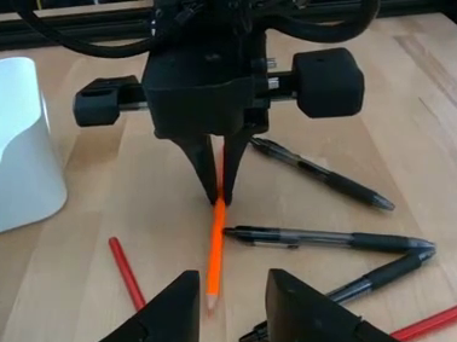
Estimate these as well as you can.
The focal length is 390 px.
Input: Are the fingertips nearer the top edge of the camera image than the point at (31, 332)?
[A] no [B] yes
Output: B
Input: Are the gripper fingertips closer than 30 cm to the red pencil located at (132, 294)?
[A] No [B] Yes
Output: B
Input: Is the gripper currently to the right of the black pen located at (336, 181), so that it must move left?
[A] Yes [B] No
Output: B
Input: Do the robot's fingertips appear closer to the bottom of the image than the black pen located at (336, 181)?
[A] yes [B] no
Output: A
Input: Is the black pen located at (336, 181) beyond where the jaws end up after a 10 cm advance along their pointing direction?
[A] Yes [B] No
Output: A
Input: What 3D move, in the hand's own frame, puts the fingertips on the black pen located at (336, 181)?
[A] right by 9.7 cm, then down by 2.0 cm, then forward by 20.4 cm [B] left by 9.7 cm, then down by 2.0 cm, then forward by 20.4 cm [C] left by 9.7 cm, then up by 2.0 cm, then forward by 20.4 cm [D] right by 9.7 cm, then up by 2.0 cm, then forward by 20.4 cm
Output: A
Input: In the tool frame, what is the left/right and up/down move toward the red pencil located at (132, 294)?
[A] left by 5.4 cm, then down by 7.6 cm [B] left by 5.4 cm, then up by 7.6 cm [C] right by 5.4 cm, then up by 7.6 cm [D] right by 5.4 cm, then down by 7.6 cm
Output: A
